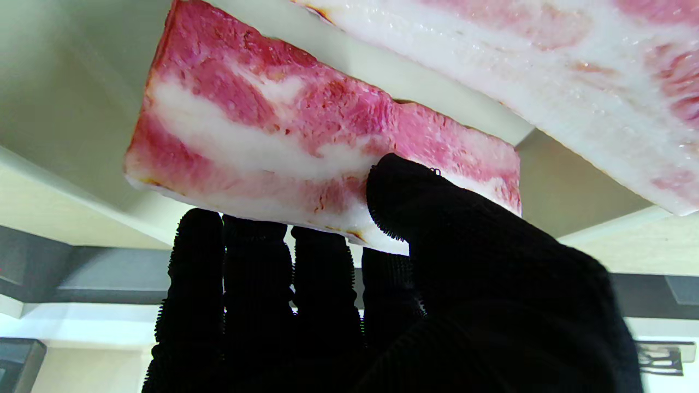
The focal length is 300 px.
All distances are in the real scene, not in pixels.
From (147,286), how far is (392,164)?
0.508 metres

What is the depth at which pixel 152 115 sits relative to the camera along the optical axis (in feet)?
0.251

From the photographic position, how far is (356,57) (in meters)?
0.096

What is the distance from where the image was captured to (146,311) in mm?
441

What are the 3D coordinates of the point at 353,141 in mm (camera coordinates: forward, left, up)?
(96, -5, 18)

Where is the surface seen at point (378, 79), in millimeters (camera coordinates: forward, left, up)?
(102, -14, 41)

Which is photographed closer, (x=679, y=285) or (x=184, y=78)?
(x=184, y=78)

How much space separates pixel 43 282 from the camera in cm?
47.5

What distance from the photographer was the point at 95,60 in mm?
109

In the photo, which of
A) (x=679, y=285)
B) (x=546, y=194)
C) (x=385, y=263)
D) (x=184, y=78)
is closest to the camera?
(x=184, y=78)

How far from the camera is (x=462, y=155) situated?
115mm

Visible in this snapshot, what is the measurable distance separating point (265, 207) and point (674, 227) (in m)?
0.340

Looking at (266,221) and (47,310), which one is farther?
(47,310)

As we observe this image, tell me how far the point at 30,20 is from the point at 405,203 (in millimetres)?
124

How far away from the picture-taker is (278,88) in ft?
0.287

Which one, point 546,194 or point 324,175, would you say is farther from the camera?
point 546,194

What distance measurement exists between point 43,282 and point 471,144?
2.160 ft

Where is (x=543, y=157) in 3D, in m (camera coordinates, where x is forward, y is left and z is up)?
(0.133, -0.092, 0.018)

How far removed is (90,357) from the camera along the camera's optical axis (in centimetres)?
41.5

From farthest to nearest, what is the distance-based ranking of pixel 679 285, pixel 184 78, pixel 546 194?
pixel 679 285
pixel 546 194
pixel 184 78

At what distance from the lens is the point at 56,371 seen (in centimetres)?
41.0

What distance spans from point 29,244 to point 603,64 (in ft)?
2.273

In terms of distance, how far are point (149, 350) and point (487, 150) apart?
0.496 m
